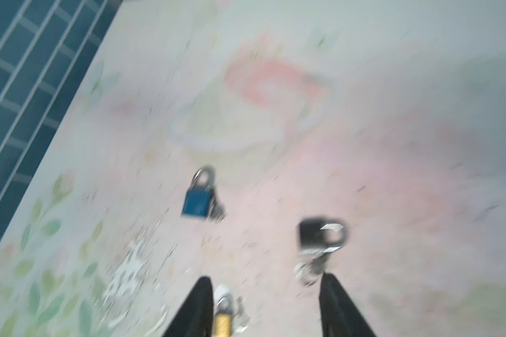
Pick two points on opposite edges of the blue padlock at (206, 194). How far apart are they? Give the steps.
Physical span: about 7.0 cm
Opposite edges: (202, 219), (211, 166)
Apparent span = sqrt((211 - 202)^2 + (219 - 166)^2) = 54 px
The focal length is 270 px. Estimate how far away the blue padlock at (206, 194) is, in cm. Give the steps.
Depth = focal length * physical span / apparent span = 270 * 7.0 / 54 = 35.0 cm
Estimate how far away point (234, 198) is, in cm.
35.7
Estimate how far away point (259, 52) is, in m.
0.434
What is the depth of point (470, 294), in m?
0.237
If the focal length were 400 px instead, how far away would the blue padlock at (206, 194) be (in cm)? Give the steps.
Depth = focal length * physical span / apparent span = 400 * 7.0 / 54 = 51.9 cm
